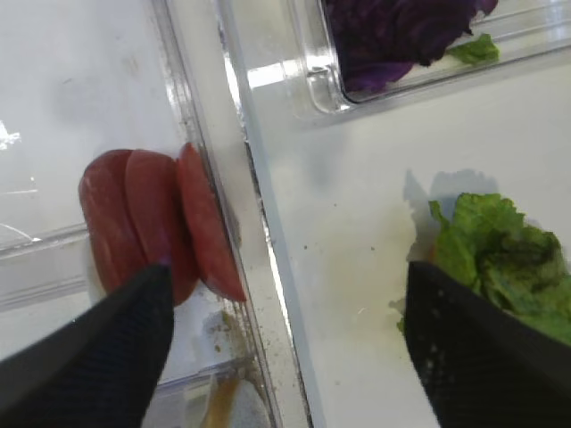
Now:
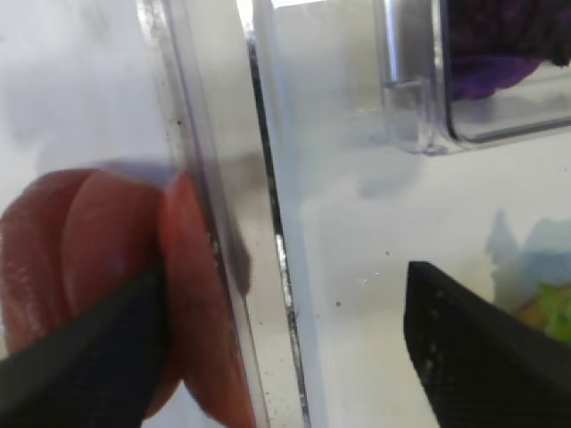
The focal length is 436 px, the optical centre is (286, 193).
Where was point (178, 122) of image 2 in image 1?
[185, 123]
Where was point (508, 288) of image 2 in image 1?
[424, 227]
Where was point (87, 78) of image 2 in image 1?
[124, 99]
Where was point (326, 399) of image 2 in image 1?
[305, 327]
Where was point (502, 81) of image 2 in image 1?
[389, 78]
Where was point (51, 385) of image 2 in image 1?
on the gripper
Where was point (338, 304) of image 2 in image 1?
[305, 247]
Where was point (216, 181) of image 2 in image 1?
[211, 161]
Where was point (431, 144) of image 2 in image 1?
[337, 108]
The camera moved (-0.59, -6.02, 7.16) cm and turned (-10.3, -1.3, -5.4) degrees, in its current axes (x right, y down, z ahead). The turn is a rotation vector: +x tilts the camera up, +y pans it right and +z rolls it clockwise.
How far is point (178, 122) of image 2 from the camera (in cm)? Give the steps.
In image 1: (185, 123)
Lens distortion: small
Without the rotation = (185, 123) rotated by (10.3, 1.3, 5.4) degrees = (202, 31)
Shift in y = 31 - 122 = -91 px
Pixels from centre = 31 - 193 = -162 px
Depth = (focal length × move down - pixels from centre × move ahead) / shift = (436 × (-6.02) - (-162) × 7.16) / (-91) = (-2624.72 - (-1159.92)) / (-91) = -1464.8 / (-91) = 16.1 cm
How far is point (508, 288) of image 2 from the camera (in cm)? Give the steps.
In image 1: (424, 227)
Lens distortion: small
Without the rotation = (424, 227) rotated by (10.3, 1.3, 5.4) degrees = (435, 162)
Shift in y = 162 - 288 = -126 px
Pixels from centre = 162 - 193 = -31 px
Depth = (focal length × move down - pixels from centre × move ahead) / shift = (436 × (-6.02) - (-31) × 7.16) / (-126) = (-2624.72 - (-221.96)) / (-126) = -2402.76 / (-126) = 19.1 cm
